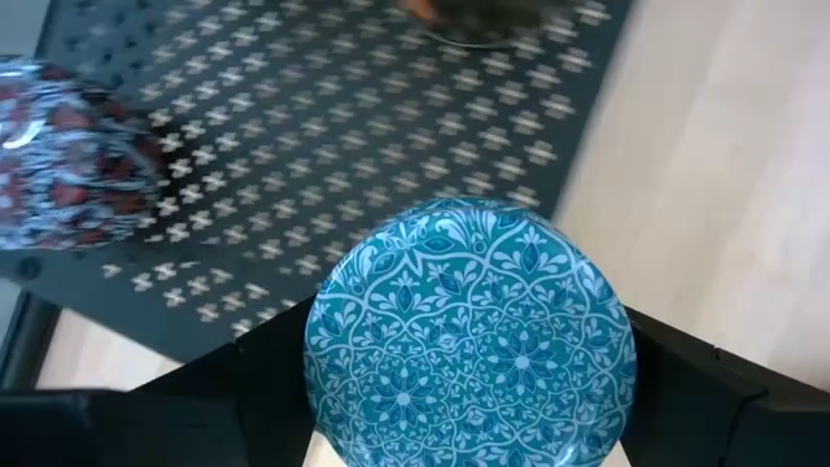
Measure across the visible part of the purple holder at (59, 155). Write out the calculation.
Real size ~ 5.8 cm
Opposite edges: (79, 81), (79, 248)
Apparent size = 248 - 81 = 167 px
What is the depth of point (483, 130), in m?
0.141
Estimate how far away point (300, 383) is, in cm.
8.0
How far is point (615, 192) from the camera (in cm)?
26.1
